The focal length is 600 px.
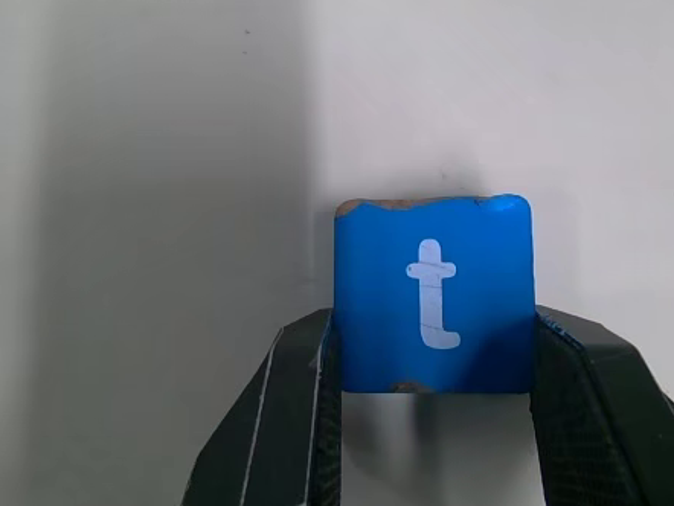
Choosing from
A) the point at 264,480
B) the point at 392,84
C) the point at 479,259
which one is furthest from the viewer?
the point at 392,84

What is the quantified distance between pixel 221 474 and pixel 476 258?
55 millimetres

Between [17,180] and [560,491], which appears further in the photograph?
[17,180]

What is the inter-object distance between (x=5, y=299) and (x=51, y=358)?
0.57 inches

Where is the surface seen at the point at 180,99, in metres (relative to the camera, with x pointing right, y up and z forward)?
(-0.031, 0.031, 0.121)

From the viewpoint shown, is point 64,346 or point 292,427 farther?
point 64,346

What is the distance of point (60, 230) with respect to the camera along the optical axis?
0.11 metres

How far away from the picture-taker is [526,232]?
100 millimetres

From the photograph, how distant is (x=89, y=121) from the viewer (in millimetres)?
119

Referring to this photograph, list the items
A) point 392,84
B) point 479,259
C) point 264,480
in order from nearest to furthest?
point 264,480, point 479,259, point 392,84

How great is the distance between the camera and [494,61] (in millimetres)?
126

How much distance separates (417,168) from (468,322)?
3.6 cm

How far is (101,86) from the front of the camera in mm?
121

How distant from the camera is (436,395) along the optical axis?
4.04 inches

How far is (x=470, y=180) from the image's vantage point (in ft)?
0.38

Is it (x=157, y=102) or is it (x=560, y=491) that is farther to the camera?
(x=157, y=102)

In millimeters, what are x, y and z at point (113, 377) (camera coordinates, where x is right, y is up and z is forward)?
(-40, -22, 106)

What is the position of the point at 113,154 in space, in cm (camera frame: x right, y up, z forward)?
(-4.4, 1.9, 11.8)

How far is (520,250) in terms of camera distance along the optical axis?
0.10m

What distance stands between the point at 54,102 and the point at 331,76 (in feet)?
0.18

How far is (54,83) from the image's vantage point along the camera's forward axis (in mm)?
121

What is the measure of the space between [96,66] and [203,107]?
2.4 cm

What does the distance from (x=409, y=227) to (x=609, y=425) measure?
0.04 meters
